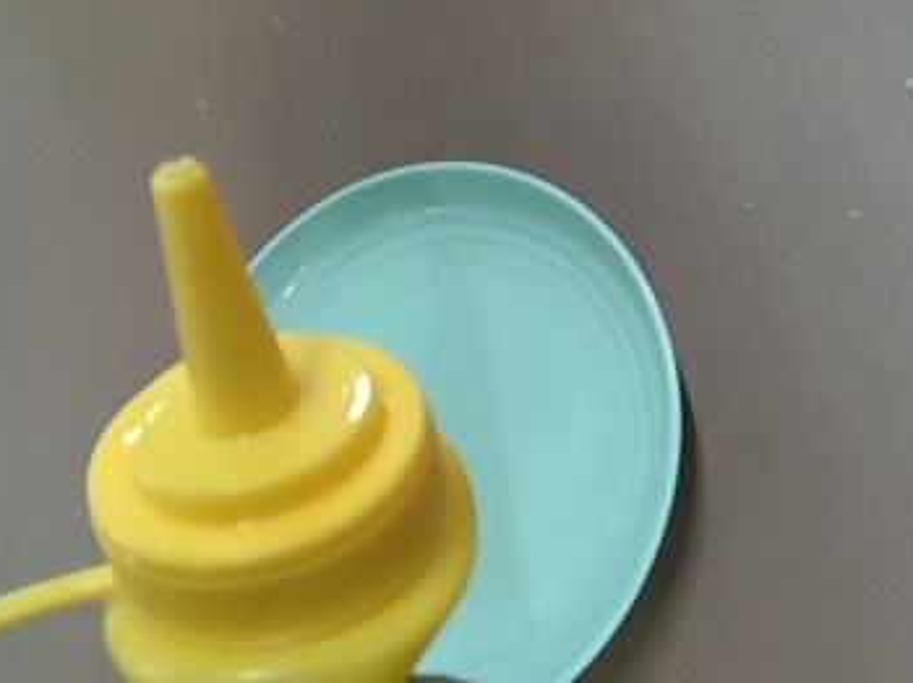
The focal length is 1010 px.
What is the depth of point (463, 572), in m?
0.107
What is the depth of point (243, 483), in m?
0.095
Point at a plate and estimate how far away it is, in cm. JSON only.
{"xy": [465, 267], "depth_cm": 36.6}
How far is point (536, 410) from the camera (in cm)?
33.4
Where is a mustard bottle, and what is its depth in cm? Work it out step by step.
Position in the image: (280, 494)
Opposite edges: (89, 496), (466, 577)
Apparent span = √((466 - 89)² + (577 - 496)²) = 386 px
True span ≈ 3.9 cm
Distance = focal length · true span / apparent span = 1010 · 3.9 / 386 = 10.2 cm
